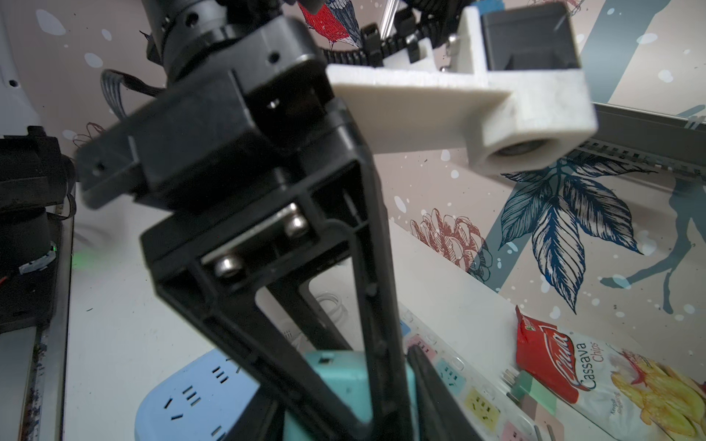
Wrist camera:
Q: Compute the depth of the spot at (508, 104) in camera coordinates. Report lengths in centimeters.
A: 8.3 centimeters
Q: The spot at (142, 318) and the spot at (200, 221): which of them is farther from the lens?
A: The spot at (142, 318)
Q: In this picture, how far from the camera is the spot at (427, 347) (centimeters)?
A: 34.0 centimeters
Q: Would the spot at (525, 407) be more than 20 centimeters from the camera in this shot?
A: Yep
